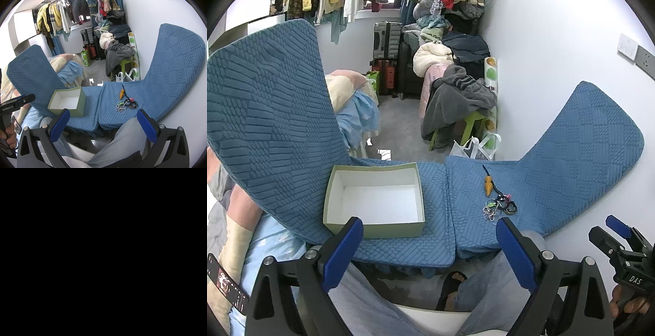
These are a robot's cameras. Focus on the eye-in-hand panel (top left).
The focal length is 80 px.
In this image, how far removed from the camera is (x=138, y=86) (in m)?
0.602

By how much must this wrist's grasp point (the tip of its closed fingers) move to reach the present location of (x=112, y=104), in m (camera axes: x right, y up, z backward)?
(0.065, -0.082, -0.392)

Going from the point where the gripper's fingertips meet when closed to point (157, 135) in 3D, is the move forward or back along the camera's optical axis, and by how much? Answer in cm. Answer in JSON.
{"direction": "back", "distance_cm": 7.5}

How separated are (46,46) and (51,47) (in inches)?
31.26

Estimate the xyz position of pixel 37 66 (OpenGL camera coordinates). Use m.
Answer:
(-0.458, 0.136, -0.403)

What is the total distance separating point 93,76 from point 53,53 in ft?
5.980

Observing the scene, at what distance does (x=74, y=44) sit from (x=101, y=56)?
1155 mm

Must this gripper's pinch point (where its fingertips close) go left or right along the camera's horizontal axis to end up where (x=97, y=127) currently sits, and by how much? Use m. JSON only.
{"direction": "left", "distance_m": 0.034}

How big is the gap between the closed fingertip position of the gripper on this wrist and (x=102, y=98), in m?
0.434

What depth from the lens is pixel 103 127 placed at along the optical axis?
0.454 m

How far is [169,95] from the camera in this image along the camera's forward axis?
28.9 centimetres

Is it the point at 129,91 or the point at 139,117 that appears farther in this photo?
the point at 129,91

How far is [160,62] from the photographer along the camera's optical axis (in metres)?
0.363

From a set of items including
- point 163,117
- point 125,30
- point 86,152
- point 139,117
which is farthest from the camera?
point 125,30

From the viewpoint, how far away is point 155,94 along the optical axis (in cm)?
43.5

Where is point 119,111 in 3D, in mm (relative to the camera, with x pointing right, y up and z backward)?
(109, -158, -473)

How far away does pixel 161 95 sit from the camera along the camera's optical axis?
0.365 m

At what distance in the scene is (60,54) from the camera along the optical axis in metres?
2.228

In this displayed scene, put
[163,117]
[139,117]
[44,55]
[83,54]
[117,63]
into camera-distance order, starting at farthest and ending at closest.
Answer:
1. [83,54]
2. [117,63]
3. [44,55]
4. [163,117]
5. [139,117]

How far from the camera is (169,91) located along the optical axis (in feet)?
0.959

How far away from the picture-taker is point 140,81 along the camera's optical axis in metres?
0.613

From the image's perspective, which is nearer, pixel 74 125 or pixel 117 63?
pixel 74 125

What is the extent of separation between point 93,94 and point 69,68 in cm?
45.5

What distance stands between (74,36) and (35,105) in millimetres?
2357

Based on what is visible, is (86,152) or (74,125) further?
(74,125)

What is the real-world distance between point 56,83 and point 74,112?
324mm

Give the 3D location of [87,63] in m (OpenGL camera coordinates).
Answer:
(-0.331, 0.502, -1.689)
